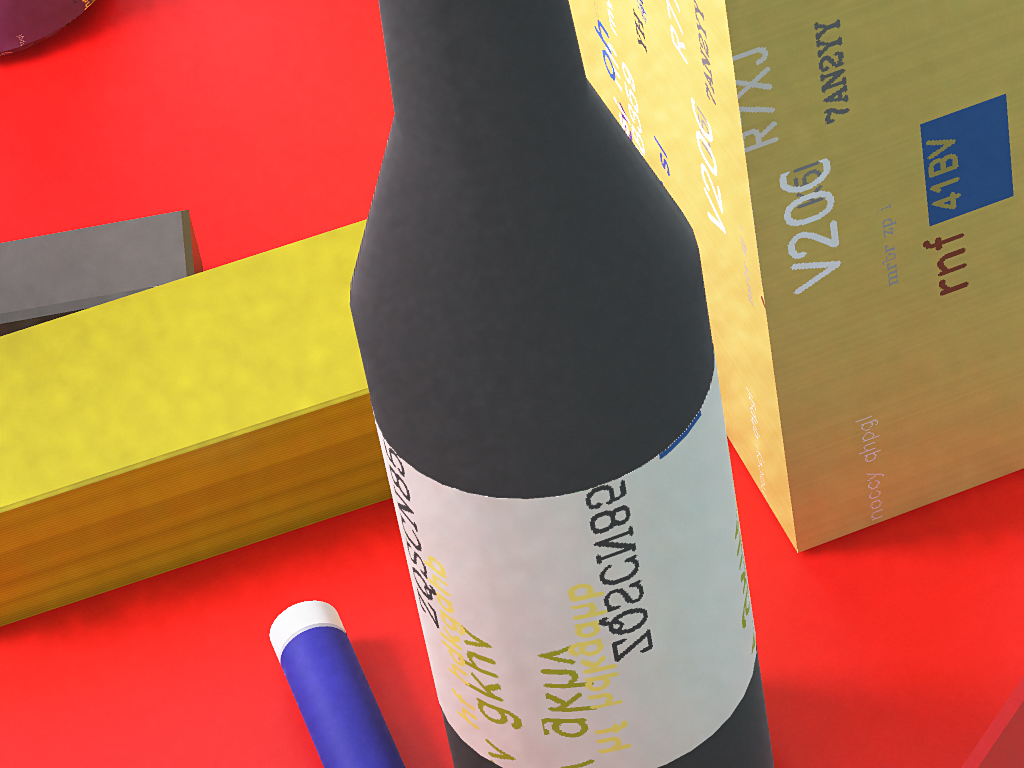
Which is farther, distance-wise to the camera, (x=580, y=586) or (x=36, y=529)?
(x=36, y=529)

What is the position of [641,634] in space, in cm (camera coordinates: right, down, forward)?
(2.3, 4.4, 75.4)

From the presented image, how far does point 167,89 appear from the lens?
3.260ft

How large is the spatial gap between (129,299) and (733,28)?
0.18 metres

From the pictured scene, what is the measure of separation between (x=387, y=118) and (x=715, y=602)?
243 millimetres

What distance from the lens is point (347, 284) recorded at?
2.923 ft

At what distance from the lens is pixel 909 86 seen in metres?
0.79

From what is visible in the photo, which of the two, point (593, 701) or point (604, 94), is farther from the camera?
point (604, 94)

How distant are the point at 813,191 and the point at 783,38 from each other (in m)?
0.04

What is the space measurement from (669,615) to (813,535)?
0.11m

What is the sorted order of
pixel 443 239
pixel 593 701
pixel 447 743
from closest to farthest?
pixel 443 239 < pixel 593 701 < pixel 447 743

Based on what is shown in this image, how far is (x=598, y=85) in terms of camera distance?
0.89 m

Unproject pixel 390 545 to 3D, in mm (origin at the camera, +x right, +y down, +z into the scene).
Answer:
(-25, 33, 882)

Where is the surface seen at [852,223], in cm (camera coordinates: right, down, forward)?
(6.4, -3.0, 80.9)

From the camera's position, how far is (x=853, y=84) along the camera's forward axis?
78.7 centimetres

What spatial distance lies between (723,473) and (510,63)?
4.20 inches

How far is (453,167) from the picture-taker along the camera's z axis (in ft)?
2.27

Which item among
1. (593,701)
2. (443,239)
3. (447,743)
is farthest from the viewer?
(447,743)

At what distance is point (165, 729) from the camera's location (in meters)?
0.85

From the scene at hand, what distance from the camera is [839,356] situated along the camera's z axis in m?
0.83

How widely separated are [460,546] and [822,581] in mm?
138

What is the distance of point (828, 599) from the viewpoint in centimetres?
85.5

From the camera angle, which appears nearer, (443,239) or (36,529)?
(443,239)
